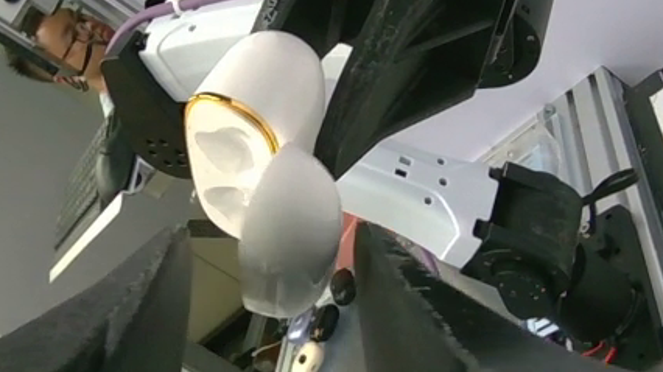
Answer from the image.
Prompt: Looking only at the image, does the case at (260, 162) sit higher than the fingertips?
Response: Yes

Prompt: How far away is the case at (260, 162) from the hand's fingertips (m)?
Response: About 0.023 metres

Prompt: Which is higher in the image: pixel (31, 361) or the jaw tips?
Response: The jaw tips

